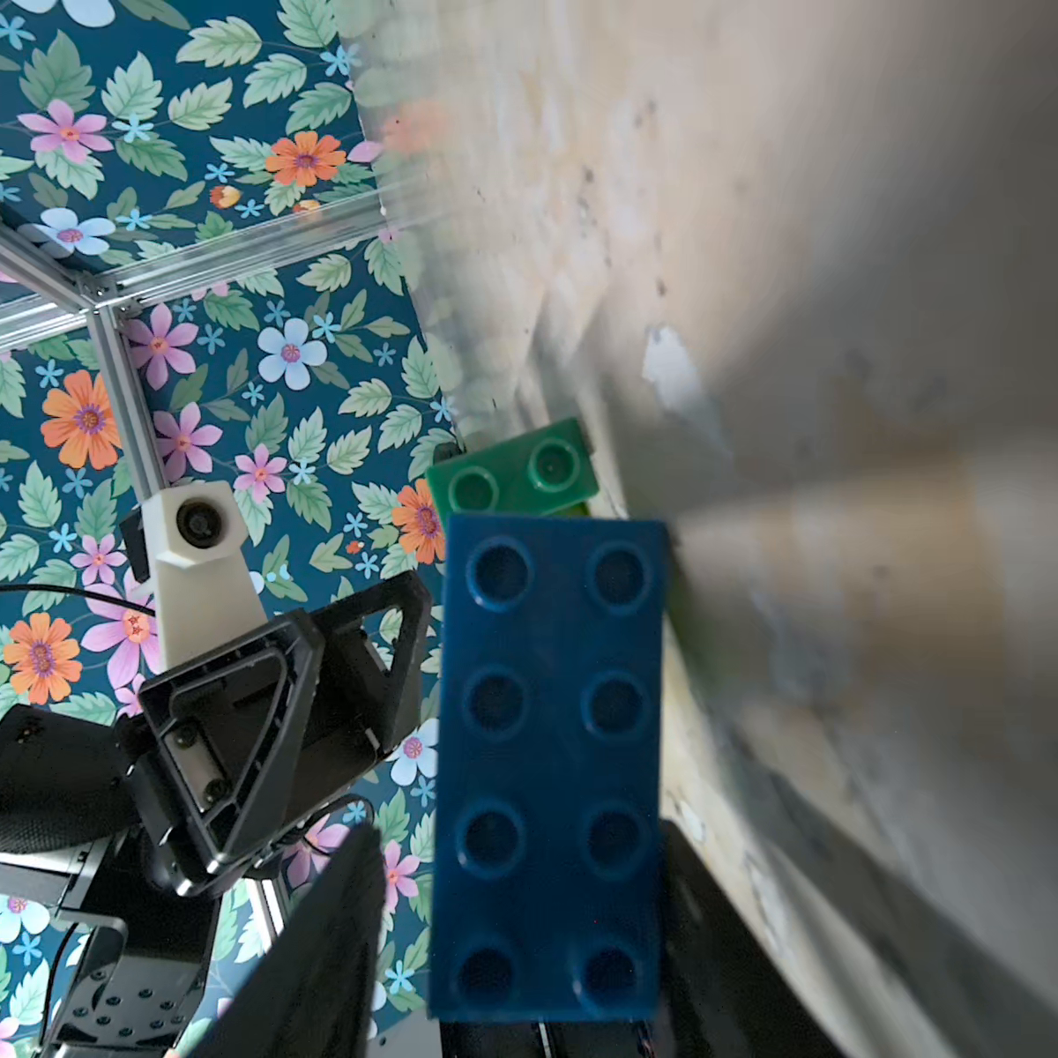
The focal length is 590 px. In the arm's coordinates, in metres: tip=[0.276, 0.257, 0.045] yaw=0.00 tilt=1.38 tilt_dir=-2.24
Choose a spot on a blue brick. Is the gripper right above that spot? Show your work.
Blue brick: pixel (546, 732)
Going straight down, the gripper lands at: (723, 773)
Error right in the image: about -0.017 m
Error up in the image: about 0.021 m
Image right, in the arm's axes = (cos(yaw), sin(yaw)) = (cos(0.00), sin(0.00)) = (1.000, 0.000)
Image up, in the arm's axes = (-sin(yaw), cos(yaw)) = (0.000, 1.000)
Move = error right * image right + error up * image up = -0.017 * (1.000, 0.000) + 0.021 * (0.000, 1.000) = (-0.017, 0.021) m
Target = tip + move = (0.276, 0.257) + (-0.017, 0.021) = (0.259, 0.278) m
Length of the move = sqrt((-0.017)^2 + 0.021^2) = 0.027 m
Lined up (within 0.02 m)? 0.027 >= 0.02, so no
